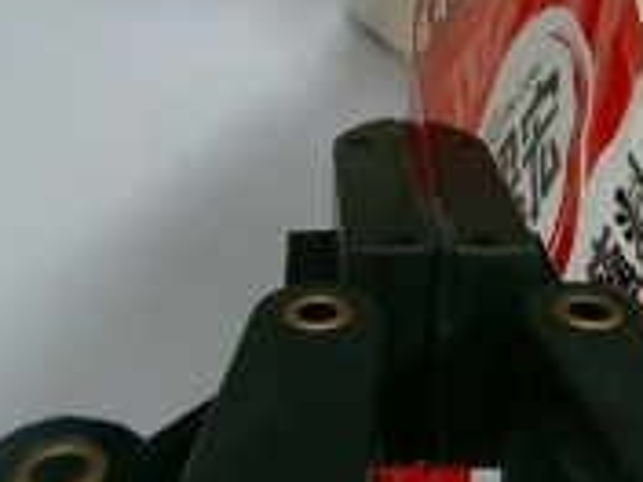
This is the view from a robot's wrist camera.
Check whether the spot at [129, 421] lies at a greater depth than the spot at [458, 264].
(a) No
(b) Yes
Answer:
b
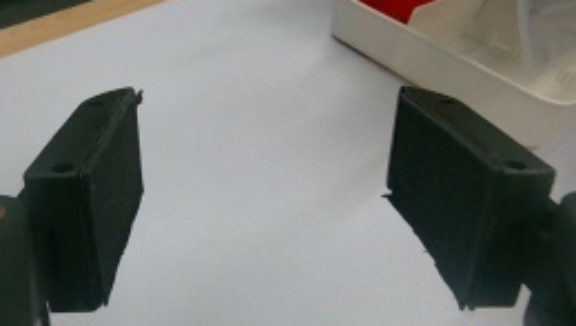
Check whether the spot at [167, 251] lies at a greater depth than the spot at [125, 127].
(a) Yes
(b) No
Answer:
a
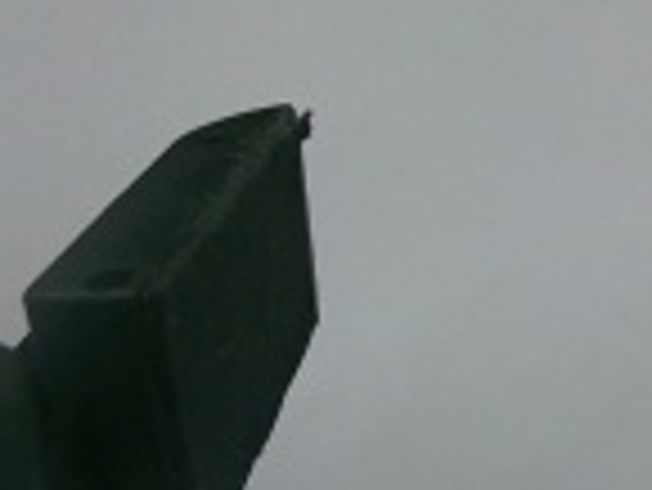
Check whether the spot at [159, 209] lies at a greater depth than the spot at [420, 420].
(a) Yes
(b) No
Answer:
b
